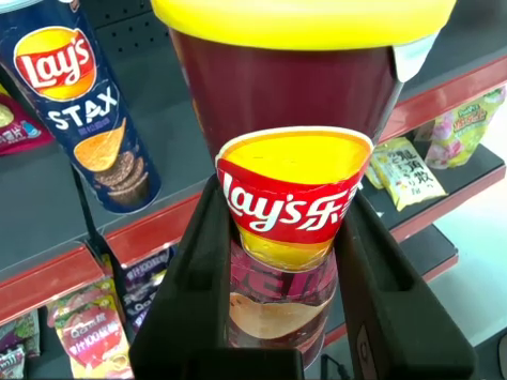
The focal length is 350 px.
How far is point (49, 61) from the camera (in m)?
0.221
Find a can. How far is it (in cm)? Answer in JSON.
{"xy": [36, 33], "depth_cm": 20.9}
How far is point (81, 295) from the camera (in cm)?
69.5
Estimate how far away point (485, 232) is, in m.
1.341
